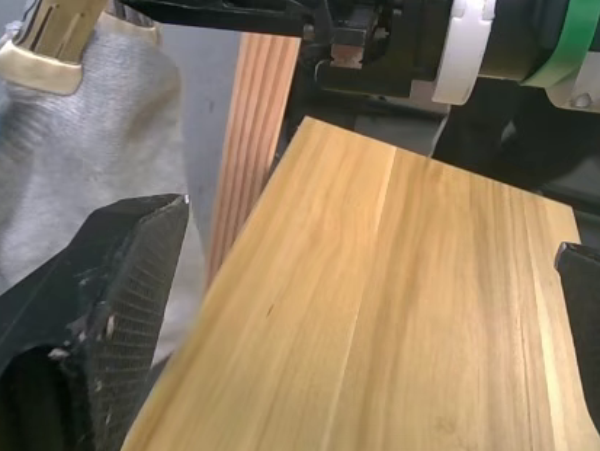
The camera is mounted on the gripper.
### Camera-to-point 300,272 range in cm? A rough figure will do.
40 centimetres

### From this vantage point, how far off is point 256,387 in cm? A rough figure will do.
32 centimetres

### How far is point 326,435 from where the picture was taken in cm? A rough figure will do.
31 centimetres

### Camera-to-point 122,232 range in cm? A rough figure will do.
8 centimetres

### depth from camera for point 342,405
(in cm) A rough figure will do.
32 centimetres

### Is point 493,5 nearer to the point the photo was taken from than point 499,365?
yes

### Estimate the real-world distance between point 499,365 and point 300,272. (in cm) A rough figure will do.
15 centimetres

